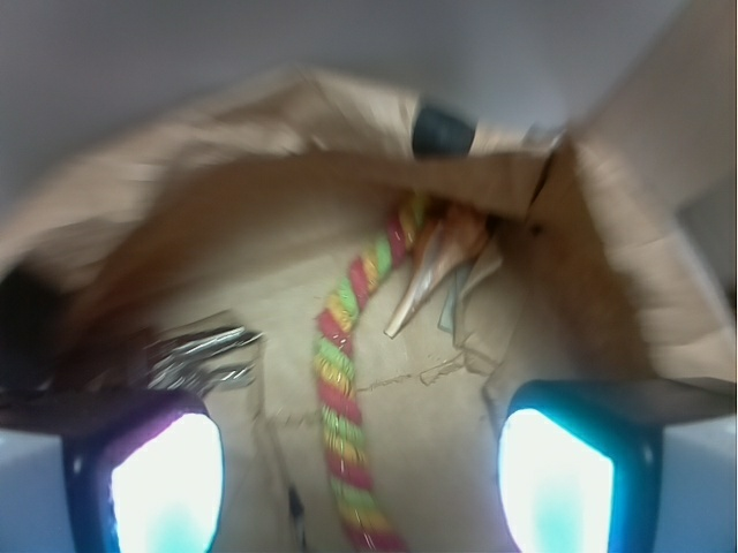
paper bag visible - Yes
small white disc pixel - No small white disc in view
depth of the spot at pixel <490, 479> - 17.6 cm
